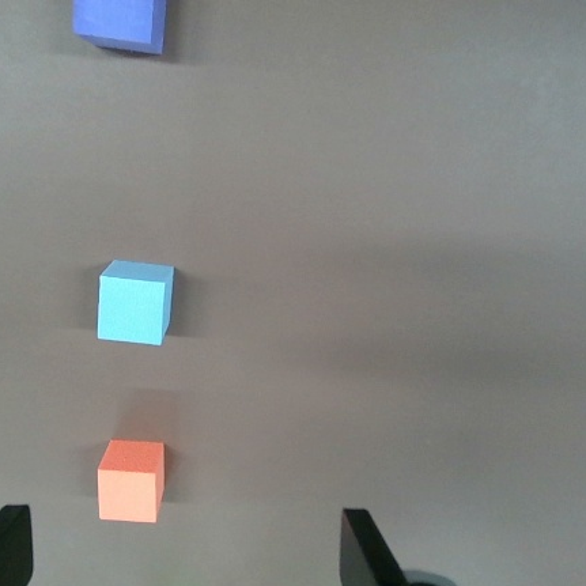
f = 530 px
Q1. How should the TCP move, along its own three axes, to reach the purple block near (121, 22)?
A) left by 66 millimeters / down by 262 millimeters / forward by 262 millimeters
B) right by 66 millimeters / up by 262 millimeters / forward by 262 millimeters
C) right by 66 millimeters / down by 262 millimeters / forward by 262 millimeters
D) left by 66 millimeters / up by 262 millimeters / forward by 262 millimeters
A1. D

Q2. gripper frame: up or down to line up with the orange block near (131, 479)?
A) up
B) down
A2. B

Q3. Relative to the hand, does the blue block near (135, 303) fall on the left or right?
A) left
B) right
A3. A

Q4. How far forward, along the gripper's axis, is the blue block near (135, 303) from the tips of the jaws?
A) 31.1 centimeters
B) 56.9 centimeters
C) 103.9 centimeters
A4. A

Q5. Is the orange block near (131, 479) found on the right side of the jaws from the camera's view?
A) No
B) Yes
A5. A

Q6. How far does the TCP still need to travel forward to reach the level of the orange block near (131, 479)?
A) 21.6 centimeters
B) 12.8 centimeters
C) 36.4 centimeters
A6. C

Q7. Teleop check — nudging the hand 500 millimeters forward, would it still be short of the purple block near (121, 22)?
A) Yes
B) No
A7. B

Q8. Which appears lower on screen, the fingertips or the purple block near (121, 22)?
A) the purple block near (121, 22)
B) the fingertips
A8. B

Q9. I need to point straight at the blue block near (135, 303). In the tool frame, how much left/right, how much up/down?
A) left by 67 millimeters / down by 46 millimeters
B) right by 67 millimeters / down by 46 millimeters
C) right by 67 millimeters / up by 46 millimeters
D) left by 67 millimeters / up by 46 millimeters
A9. D

